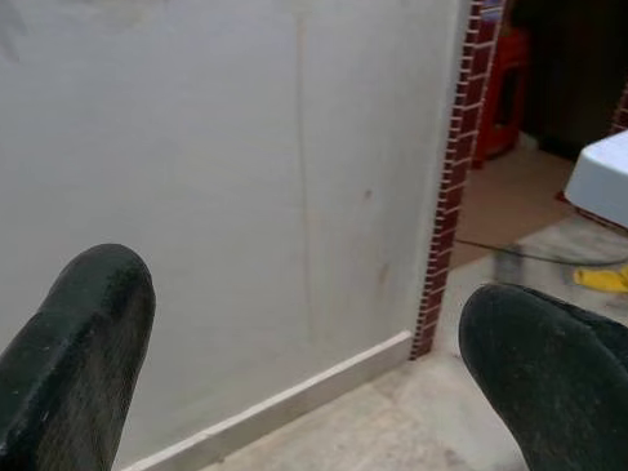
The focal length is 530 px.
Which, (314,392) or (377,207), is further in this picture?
(314,392)

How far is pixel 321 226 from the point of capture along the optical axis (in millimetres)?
867

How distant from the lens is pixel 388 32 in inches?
30.89

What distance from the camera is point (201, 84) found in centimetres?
63.6

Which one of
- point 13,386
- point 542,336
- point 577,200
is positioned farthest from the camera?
point 577,200

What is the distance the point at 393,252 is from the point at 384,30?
0.40 meters

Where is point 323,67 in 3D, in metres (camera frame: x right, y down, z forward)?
(0.011, -0.233, 0.741)

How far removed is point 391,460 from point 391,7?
786 millimetres

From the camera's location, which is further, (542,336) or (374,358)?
(374,358)

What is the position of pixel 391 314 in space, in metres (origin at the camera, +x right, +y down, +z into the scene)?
(0.160, 0.167, 1.100)

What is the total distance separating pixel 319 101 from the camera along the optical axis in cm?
76.3

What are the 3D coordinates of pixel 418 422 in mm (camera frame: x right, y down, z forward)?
(211, 382, 1055)

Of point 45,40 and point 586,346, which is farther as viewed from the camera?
point 45,40

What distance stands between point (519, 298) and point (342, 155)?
0.75 m

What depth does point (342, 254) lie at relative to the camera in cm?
92.4

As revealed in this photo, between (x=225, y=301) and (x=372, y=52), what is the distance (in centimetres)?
43.6

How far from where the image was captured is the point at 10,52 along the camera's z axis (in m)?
0.50

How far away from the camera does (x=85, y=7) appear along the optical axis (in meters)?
0.53

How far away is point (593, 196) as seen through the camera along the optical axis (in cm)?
43.2

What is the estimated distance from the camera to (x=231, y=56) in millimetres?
644

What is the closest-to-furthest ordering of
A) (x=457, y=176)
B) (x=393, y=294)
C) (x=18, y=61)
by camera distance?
(x=18, y=61) < (x=457, y=176) < (x=393, y=294)

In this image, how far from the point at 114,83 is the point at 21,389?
0.58 metres

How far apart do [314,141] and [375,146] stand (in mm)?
123
